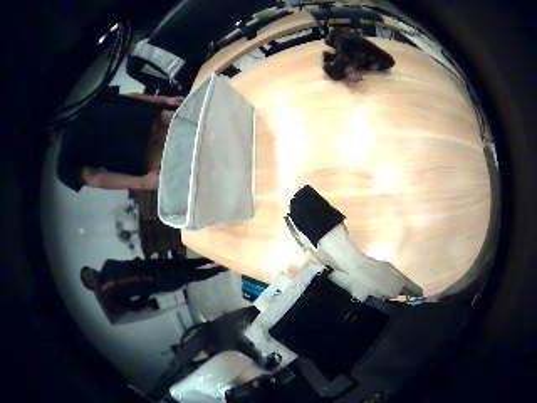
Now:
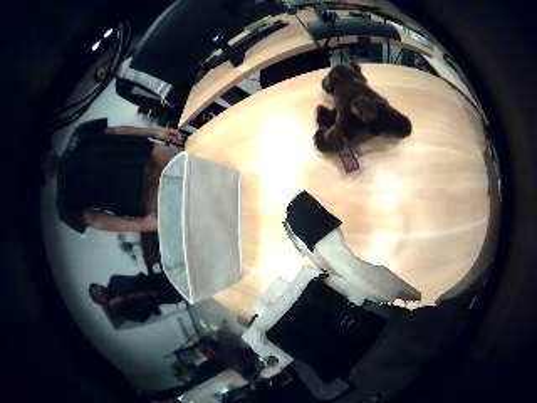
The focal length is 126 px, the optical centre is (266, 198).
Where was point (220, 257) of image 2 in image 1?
[233, 172]
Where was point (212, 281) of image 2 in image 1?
[221, 200]
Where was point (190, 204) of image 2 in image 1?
[211, 103]
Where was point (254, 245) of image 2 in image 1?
[271, 167]
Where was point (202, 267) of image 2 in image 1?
[211, 172]
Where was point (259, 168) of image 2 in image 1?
[275, 99]
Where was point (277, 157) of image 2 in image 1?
[292, 88]
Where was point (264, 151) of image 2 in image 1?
[279, 87]
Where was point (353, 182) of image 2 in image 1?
[361, 94]
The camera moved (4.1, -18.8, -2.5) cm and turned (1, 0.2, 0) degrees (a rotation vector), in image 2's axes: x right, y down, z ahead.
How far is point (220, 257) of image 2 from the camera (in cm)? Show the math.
In image 1: (233, 172)
Lens distortion: too large to triangulate
Estimated depth ≈ 27.2 cm
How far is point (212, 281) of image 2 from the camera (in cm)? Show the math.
In image 1: (221, 200)
Lens distortion: too large to triangulate
Estimated depth ≈ 24.3 cm
